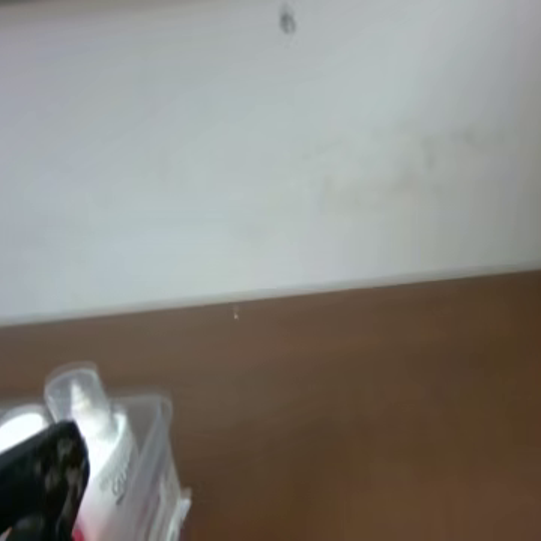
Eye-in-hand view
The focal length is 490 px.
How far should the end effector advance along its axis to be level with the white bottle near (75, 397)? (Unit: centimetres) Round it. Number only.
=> 15
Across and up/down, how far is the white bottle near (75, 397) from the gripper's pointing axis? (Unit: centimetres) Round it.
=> left: 14, down: 11
